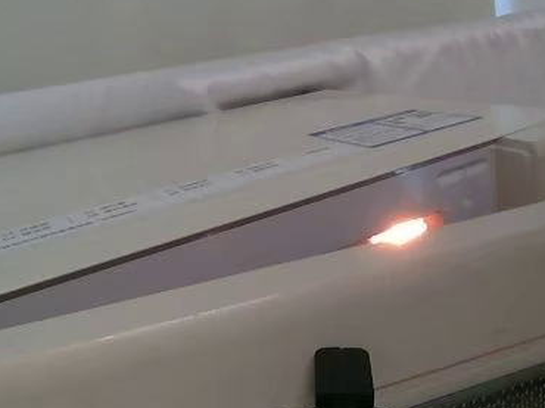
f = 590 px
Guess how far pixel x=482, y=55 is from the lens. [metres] 0.687 metres
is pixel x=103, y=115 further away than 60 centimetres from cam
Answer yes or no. no
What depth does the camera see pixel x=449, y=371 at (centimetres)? 18.3 centimetres
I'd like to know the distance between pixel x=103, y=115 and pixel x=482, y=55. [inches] 18.1 inches
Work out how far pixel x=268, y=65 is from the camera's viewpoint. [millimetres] 547 millimetres
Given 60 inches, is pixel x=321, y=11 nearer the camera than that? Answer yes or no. yes
